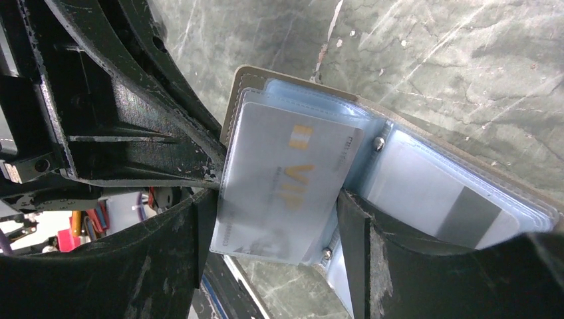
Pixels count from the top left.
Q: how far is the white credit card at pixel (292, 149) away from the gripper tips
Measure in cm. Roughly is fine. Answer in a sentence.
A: The distance from the fingertips to the white credit card at pixel (292, 149) is 4cm.
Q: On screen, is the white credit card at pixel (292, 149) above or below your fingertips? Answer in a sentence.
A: In the image, the white credit card at pixel (292, 149) is above the fingertips.
